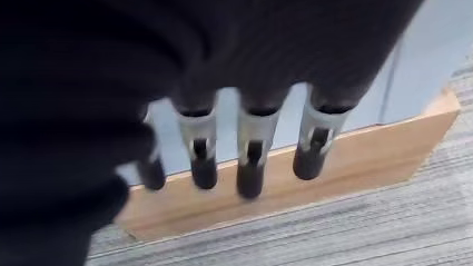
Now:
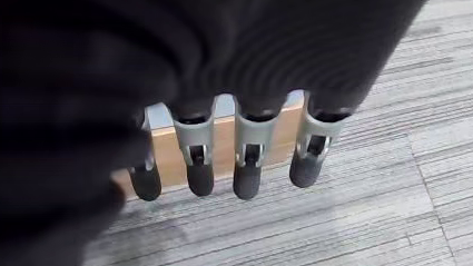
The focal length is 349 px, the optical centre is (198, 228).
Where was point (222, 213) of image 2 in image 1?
[343, 230]
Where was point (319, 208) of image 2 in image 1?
[451, 226]
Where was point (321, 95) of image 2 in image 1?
on the gripper
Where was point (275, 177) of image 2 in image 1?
[398, 196]
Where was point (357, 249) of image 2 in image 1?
out of view
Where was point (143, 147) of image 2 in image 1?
on the gripper
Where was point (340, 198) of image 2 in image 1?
out of view
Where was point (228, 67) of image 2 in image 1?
on the gripper
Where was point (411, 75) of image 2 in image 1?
out of view
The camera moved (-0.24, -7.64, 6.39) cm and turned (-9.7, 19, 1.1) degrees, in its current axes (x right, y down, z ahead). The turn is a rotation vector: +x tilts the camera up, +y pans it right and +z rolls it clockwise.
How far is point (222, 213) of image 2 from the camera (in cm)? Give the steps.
Match in image 1: (343, 230)
Lens distortion: small
Corrected for the turn = (343, 230) rotated by (9.7, -19, -1.1) degrees = (220, 170)
Parallax in y = 170 - 213 = -43 px
Pixels from centre = 170 - 228 = -58 px
Depth = (focal length * move down - pixels from centre * move ahead) / parallax = (349 * (-7.64) - (-58) * 6.39) / (-43) = (-2666.36 - (-370.62)) / (-43) = -2295.74 / (-43) = 53.4 cm
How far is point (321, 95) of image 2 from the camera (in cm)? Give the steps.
Match in image 1: it moves with the camera, so can't triangulate
Depth by eye ≈ 9.1 cm
